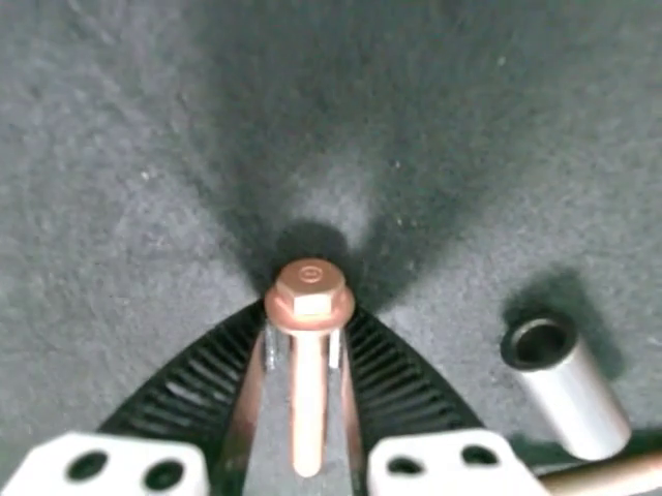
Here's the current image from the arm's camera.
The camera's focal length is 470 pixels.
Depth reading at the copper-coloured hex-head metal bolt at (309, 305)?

Approx. 4.2 inches

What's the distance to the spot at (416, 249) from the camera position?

Approx. 4.3 inches

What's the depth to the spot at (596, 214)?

Approx. 4.0 inches

